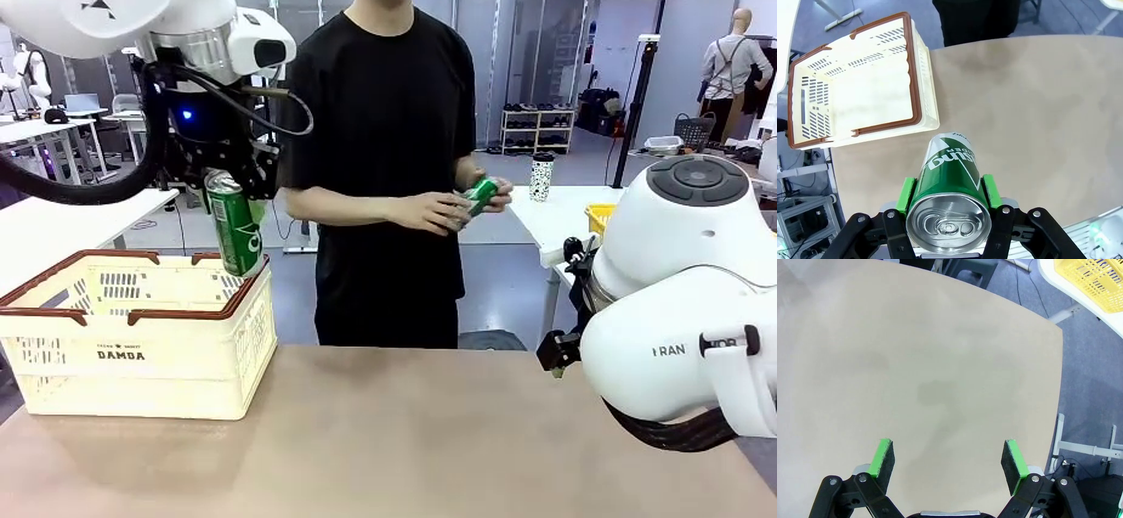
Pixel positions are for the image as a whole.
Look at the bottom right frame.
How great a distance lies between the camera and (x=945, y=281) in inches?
14.02

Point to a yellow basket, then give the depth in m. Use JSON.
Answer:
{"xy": [1090, 277], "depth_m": 0.388}

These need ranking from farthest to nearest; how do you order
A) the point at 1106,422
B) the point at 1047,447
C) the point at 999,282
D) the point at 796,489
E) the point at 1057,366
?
the point at 1106,422, the point at 999,282, the point at 1057,366, the point at 1047,447, the point at 796,489

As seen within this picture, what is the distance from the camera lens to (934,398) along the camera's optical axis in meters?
0.33

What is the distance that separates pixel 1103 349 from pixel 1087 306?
1.76 m

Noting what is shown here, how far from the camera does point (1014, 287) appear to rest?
1433 millimetres

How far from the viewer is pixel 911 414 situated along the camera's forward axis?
0.32 meters

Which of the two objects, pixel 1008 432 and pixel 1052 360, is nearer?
pixel 1008 432

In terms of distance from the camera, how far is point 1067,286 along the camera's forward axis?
1.490 feet

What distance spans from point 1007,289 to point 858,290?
4.709 feet

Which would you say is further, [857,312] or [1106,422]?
[1106,422]

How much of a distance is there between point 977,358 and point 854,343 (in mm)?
225

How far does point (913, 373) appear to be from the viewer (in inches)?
12.87

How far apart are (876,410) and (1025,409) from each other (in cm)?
28.2

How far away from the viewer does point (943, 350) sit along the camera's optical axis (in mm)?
343

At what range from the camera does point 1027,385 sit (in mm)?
381

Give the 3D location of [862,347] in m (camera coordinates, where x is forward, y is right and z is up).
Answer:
(0.309, -0.152, 0.080)

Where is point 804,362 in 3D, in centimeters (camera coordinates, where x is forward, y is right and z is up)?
(27.9, -26.4, 5.6)
